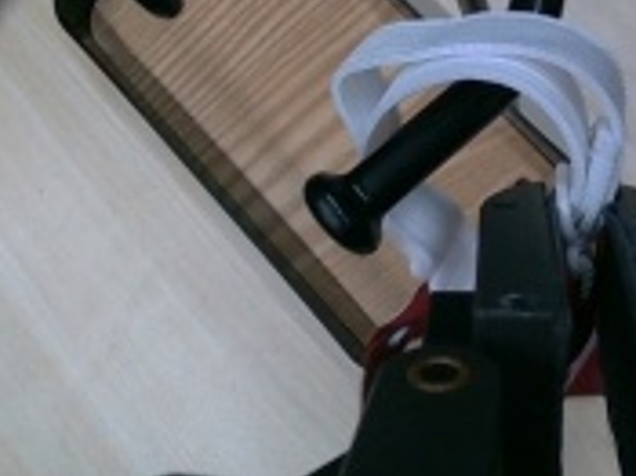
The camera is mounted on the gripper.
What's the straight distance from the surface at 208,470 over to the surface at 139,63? Best guess: 15.7 centimetres.
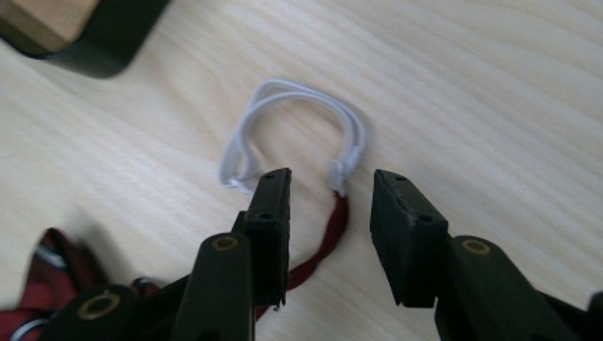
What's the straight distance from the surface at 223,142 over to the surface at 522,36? Best guess: 13.3 centimetres.
